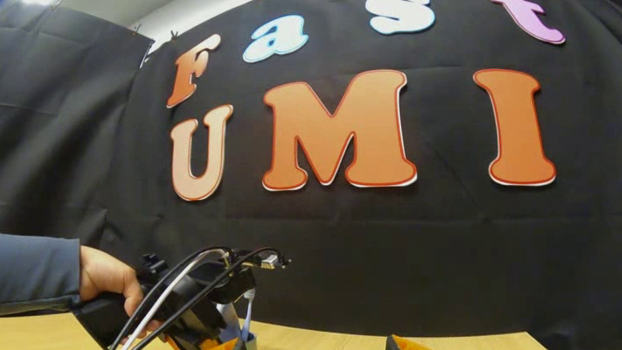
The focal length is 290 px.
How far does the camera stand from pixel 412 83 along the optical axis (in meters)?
0.572

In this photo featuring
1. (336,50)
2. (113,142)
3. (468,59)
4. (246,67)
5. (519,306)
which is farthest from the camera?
(113,142)

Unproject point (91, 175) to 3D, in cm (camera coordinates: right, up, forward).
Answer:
(-84.3, 4.3, 83.6)

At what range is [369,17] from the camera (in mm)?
663

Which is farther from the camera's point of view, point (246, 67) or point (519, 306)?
point (246, 67)

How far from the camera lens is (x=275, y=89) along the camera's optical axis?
0.730 m

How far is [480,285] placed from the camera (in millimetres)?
452

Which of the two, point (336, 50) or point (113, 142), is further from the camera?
point (113, 142)

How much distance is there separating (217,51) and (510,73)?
0.925 meters

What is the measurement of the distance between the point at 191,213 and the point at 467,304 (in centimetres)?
80.7

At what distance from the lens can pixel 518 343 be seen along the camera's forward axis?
35.0 centimetres

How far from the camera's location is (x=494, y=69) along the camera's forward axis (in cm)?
49.3

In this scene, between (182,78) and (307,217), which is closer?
(307,217)

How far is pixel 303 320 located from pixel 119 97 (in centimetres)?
121.5

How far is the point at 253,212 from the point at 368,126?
372 mm

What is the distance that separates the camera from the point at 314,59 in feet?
2.307

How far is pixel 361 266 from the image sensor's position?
1.870 feet

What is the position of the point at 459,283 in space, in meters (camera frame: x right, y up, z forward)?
(0.307, -0.239, 0.473)

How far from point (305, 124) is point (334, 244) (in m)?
0.328

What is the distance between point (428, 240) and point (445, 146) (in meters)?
0.221

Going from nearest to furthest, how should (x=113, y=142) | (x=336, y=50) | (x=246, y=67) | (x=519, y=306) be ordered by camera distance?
(x=519, y=306)
(x=336, y=50)
(x=246, y=67)
(x=113, y=142)

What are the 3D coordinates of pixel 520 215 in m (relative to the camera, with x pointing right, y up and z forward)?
(0.412, -0.069, 0.433)

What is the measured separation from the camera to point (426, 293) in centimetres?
50.0
